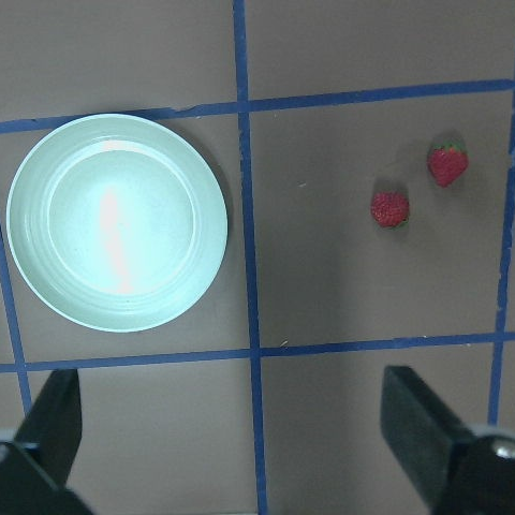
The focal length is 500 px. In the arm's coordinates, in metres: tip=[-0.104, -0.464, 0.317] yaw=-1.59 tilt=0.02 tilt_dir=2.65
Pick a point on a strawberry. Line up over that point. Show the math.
Strawberry: pixel (390, 206)
Where the gripper would land: (218, 223)
Gap right in the image ~ 0.148 m
Gap up in the image ~ 0.014 m
Image right, in the arm's axes = (cos(yaw), sin(yaw)) = (cos(-1.59), sin(-1.59)) = (-0.019, -1.000)
Image up, in the arm's axes = (-sin(yaw), cos(yaw)) = (1.000, -0.019)
Move = gap right * image right + gap up * image up = 0.148 * (-0.019, -1.000) + 0.014 * (1.000, -0.019) = (0.011, -0.148) m
Goal = tip + move = (-0.104, -0.464) + (0.011, -0.148) = (-0.093, -0.612) m
Distance to move = sqrt(0.011**2 + (-0.148)**2) = 0.148 m
Lined up before moving (within 0.02 m)? 0.148 >= 0.02, so no
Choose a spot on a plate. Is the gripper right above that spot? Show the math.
Plate: pixel (117, 222)
Where the gripper would land: (218, 223)
Gap right in the image ~ -0.092 m
Gap up in the image ~ 0.000 m
Image right, in the arm's axes = (cos(yaw), sin(yaw)) = (cos(-1.59), sin(-1.59)) = (-0.019, -1.000)
Image up, in the arm's axes = (-sin(yaw), cos(yaw)) = (1.000, -0.019)
Move = gap right * image right + gap up * image up = -0.092 * (-0.019, -1.000) + 0.000 * (1.000, -0.019) = (0.002, 0.092) m
Goal = tip + move = (-0.104, -0.464) + (0.002, 0.092) = (-0.102, -0.372) m
Distance to move = sqrt(0.002**2 + 0.092**2) = 0.092 m
Lined up (within 0.02 m)? 0.092 >= 0.02, so no
